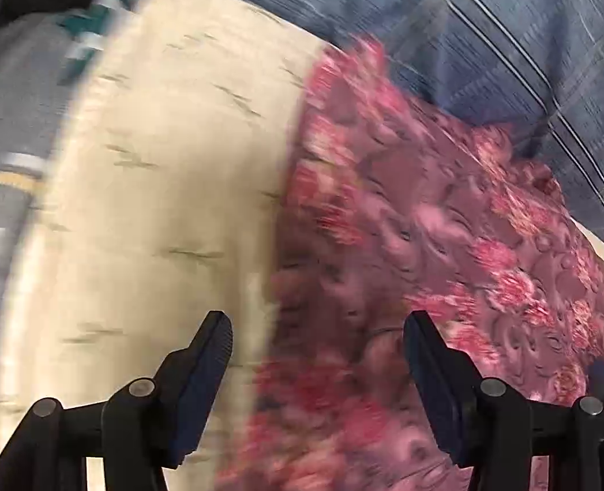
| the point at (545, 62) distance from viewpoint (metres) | 0.19 |
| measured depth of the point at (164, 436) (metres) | 0.07 |
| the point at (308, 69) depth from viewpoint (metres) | 0.21 |
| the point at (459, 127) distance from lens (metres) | 0.25 |
